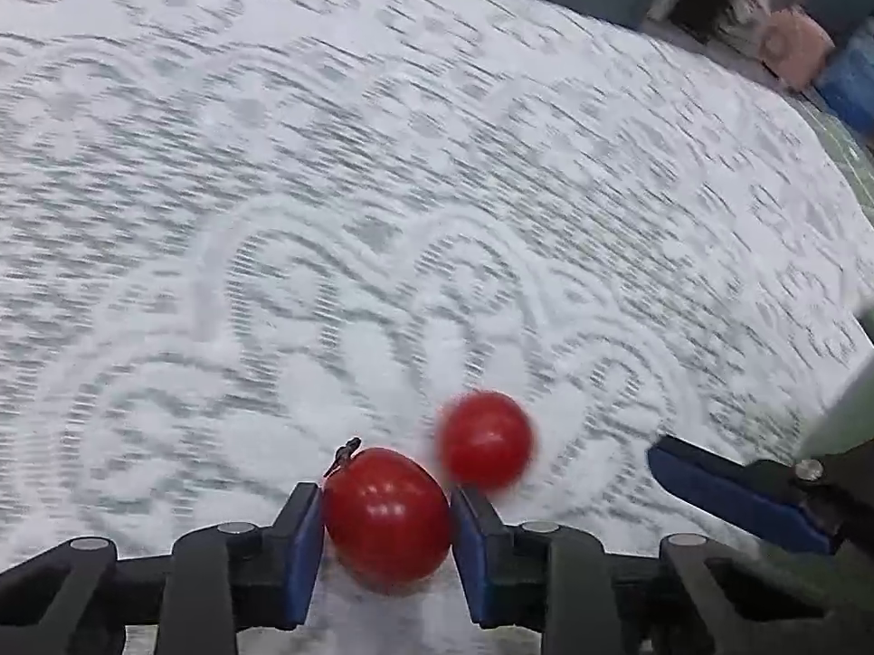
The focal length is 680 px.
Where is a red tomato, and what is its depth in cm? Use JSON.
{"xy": [483, 440], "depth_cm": 18.1}
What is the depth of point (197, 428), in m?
0.180
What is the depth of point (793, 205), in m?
0.388
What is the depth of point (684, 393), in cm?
25.4
